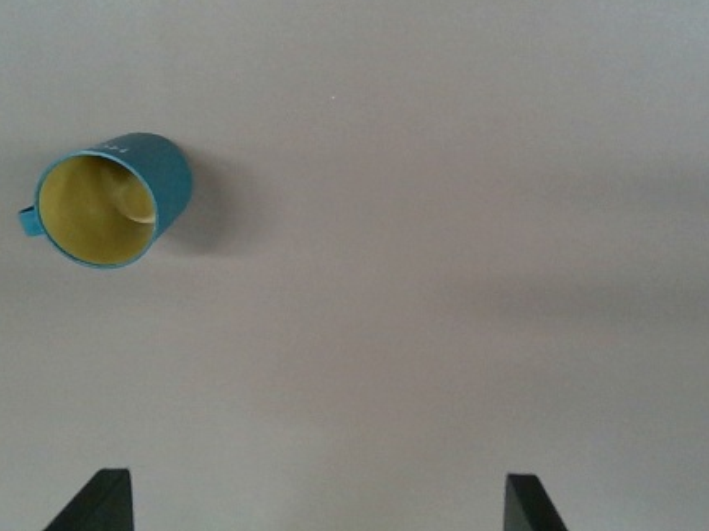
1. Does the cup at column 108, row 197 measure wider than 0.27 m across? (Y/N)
N
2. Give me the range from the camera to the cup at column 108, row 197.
around 50.9 cm
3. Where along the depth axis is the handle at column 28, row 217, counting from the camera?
around 43.6 cm
